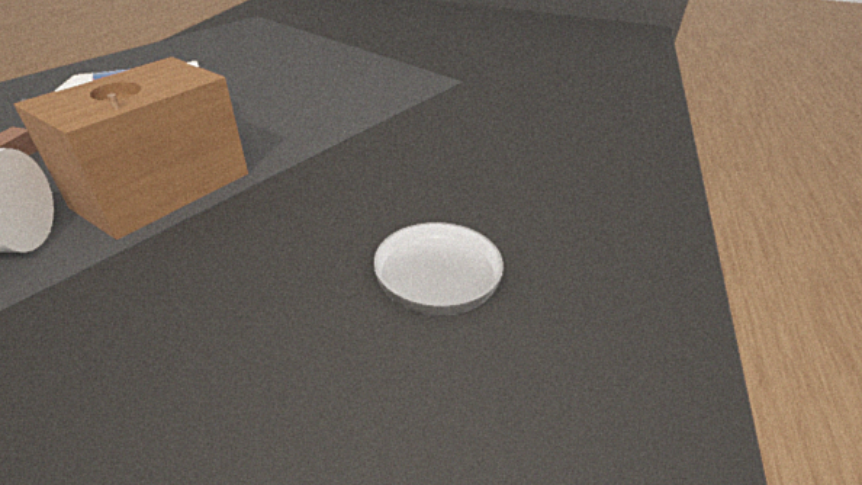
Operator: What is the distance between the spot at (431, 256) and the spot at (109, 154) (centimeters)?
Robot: 20 cm
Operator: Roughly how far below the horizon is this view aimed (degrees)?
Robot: 38 degrees
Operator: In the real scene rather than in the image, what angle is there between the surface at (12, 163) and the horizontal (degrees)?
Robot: 90 degrees
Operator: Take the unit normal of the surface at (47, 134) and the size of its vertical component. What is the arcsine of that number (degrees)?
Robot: 0 degrees
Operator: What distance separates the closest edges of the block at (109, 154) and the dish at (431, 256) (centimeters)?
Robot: 14 cm
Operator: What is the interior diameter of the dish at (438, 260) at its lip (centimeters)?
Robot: 7 cm
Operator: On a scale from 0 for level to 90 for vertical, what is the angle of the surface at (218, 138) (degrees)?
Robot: 90 degrees
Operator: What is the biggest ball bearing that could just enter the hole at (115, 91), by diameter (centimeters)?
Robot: 3 cm
